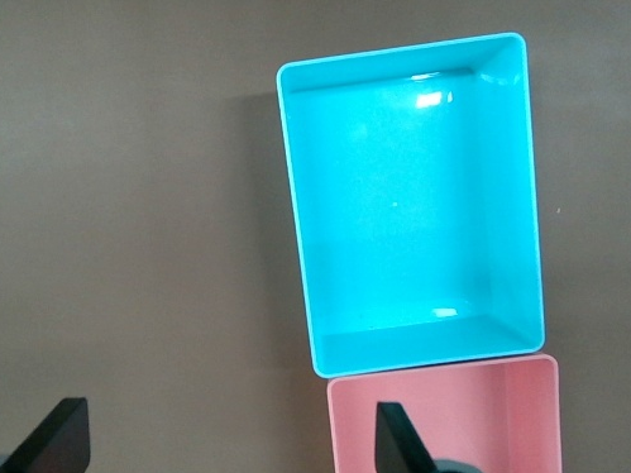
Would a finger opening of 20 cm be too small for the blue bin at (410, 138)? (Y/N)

Y

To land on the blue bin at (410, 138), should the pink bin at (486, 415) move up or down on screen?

up

